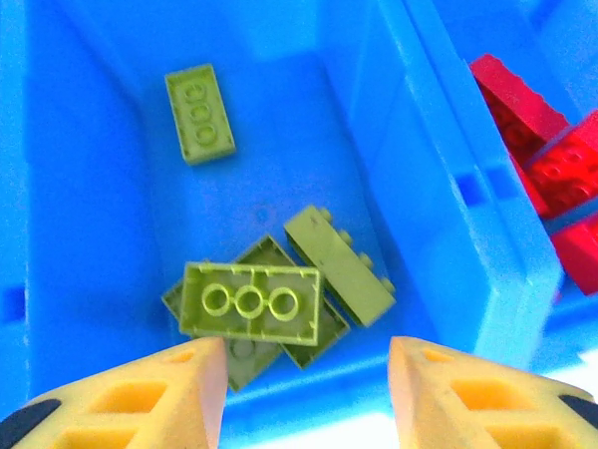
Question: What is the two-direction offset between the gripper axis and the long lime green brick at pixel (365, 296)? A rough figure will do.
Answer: right 0.03 m / down 0.05 m

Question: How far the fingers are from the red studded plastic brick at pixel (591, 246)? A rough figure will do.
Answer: about 0.15 m

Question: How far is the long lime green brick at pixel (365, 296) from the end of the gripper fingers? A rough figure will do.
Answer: about 0.10 m

